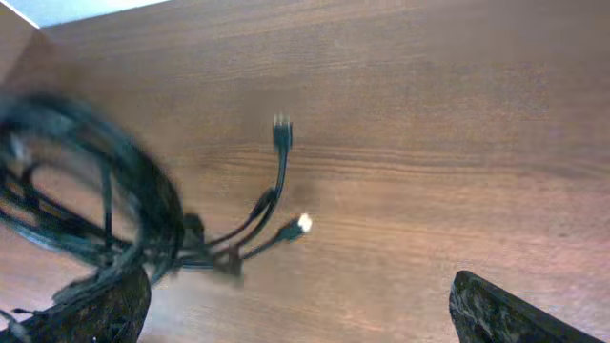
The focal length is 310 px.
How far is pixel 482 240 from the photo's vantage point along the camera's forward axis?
324 millimetres

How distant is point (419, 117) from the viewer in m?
0.402

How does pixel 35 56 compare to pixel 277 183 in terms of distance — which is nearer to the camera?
pixel 277 183

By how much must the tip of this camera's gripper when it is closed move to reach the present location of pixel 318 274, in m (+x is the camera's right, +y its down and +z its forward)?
(0.020, 0.087, 0.268)

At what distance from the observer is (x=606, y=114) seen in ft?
1.098

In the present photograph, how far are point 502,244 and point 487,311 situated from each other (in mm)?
292

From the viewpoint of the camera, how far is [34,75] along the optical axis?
776 millimetres

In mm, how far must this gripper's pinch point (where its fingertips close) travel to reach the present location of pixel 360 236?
282

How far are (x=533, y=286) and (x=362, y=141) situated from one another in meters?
0.239

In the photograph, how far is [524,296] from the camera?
29.4 cm

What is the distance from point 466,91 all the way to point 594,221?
0.194 metres

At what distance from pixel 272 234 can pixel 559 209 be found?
31.8cm

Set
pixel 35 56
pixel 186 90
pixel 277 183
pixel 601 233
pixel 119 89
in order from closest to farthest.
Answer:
1. pixel 601 233
2. pixel 277 183
3. pixel 186 90
4. pixel 119 89
5. pixel 35 56

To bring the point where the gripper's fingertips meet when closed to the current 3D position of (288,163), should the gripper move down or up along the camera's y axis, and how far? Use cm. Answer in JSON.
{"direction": "up", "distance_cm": 4.5}

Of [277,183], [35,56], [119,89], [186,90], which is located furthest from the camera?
[35,56]

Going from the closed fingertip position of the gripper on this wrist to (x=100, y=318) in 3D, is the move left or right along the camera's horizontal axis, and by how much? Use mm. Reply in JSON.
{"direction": "left", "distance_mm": 47}

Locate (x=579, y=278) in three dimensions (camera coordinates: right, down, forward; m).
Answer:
(0.260, 0.101, 0.287)

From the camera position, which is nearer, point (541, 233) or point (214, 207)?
point (541, 233)

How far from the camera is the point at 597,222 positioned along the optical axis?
0.300m

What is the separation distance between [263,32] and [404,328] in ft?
1.692

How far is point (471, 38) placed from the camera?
0.425m

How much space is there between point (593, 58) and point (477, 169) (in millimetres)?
193

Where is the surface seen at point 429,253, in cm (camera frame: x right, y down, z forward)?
(13.8, 9.0, 33.5)

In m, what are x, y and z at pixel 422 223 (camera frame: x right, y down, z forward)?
(0.136, 0.059, 0.349)

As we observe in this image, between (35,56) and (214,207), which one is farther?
(35,56)

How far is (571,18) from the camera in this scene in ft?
1.283

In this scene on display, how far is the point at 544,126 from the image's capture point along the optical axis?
0.349 m
